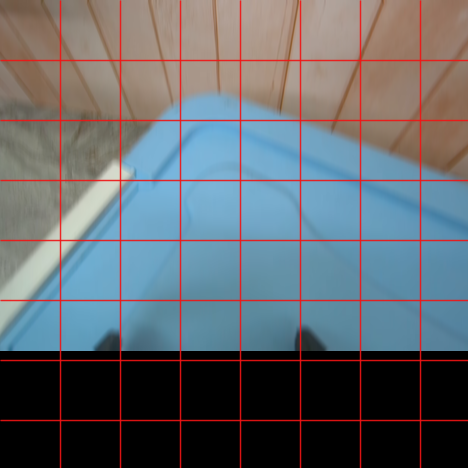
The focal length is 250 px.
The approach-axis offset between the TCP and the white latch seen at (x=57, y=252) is 37 millimeters.
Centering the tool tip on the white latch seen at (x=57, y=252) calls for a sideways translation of 70 millimeters left.
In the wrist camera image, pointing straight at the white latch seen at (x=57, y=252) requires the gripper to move up.
